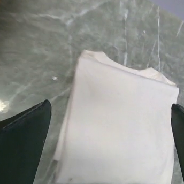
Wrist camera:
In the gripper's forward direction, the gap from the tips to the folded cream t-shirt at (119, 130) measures 105mm.
